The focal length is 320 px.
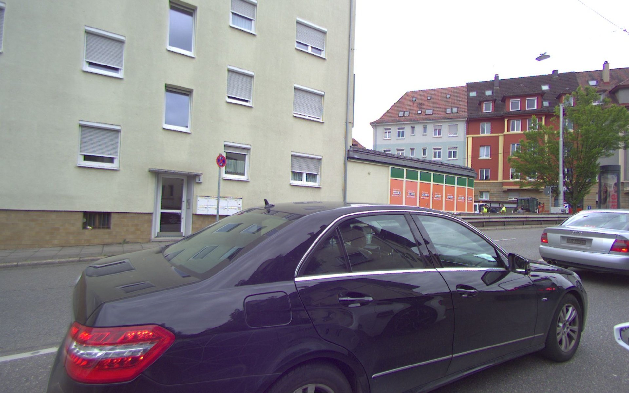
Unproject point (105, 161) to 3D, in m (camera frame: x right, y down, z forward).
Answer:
(-6.92, -1.18, 10.55)

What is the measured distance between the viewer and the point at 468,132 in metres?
48.3

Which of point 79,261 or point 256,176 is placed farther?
point 256,176

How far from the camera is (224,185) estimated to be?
12536mm

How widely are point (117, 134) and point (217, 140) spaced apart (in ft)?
10.7

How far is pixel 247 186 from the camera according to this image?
13.1 meters

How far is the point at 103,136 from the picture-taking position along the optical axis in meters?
10.5

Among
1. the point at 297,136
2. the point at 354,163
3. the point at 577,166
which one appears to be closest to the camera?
the point at 297,136

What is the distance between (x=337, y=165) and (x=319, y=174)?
110cm

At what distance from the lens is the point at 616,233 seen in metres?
5.80

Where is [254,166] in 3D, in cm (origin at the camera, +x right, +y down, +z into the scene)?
(-256, -128, 1322)

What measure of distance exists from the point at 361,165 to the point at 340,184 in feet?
5.34

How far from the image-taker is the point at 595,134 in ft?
83.5

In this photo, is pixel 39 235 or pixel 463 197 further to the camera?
pixel 463 197

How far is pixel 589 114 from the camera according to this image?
2490 centimetres

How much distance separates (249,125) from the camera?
13.1 m

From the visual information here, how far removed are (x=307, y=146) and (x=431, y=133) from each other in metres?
40.9

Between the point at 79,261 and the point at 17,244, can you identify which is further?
the point at 17,244

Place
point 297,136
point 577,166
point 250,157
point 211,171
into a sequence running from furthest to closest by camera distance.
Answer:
point 577,166 → point 297,136 → point 250,157 → point 211,171

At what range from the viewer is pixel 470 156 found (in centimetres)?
4812

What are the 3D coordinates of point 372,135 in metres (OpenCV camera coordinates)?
(9.27, -10.11, 53.51)

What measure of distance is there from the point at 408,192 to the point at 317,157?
621 cm

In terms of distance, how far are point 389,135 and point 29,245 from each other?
4909 cm
